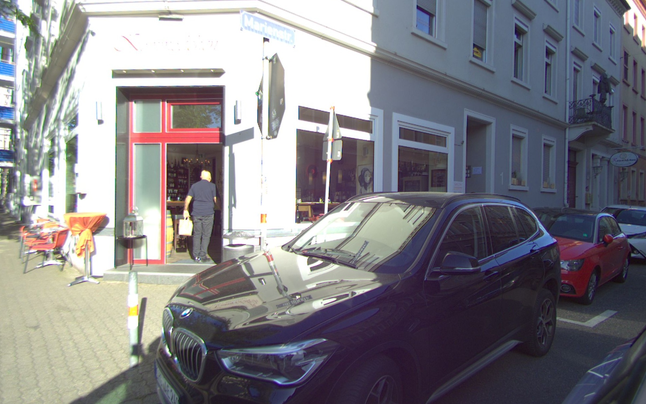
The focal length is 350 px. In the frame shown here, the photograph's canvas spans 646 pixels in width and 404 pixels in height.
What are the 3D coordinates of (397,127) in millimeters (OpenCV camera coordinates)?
(1752, -1680, 8079)

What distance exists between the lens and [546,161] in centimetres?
1354

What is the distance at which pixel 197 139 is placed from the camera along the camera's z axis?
6.24 meters

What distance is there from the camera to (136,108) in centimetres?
641

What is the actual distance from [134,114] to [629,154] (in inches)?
869

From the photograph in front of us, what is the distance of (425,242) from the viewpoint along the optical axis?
446cm

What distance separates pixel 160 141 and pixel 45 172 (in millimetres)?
7542

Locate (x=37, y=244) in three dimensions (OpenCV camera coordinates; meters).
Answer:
(-5.31, 0.75, 6.41)

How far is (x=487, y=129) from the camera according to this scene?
11.2m

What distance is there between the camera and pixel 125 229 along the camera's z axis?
624 centimetres

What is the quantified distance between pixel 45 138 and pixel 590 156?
2202 centimetres

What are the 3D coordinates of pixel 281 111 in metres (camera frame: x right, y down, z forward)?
(-0.44, -0.93, 3.69)

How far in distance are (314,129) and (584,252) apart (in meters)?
4.85

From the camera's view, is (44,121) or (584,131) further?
(584,131)

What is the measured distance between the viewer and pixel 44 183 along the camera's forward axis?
1099 cm

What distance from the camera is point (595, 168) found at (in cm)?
1688

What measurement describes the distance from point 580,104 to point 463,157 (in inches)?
408

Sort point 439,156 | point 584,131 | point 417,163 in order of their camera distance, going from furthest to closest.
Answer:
1. point 584,131
2. point 417,163
3. point 439,156

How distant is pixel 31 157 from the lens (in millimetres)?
14816

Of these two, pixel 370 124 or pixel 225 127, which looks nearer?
pixel 225 127

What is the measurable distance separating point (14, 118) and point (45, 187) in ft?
59.3

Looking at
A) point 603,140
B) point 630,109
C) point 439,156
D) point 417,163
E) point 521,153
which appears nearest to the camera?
point 439,156

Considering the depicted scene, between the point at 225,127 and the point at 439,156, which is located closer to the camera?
the point at 225,127
